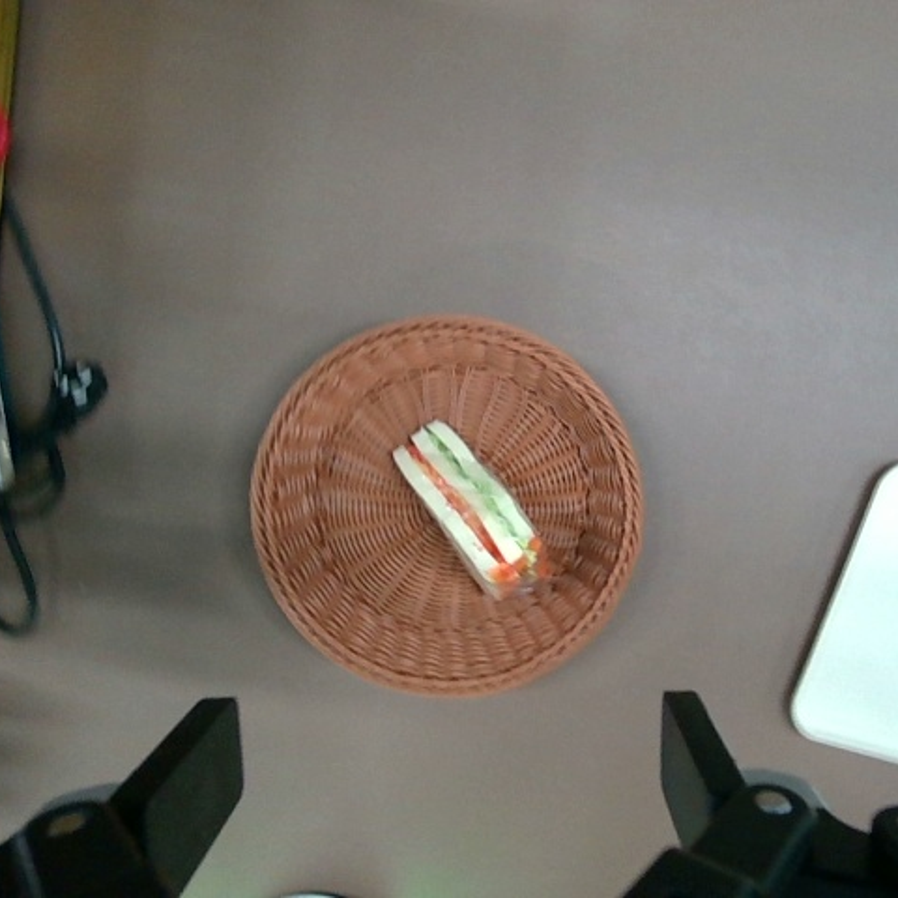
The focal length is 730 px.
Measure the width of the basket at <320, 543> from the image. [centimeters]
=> About 29.2 cm.
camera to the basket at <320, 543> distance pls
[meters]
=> The camera is 0.582 m from the basket at <320, 543>.
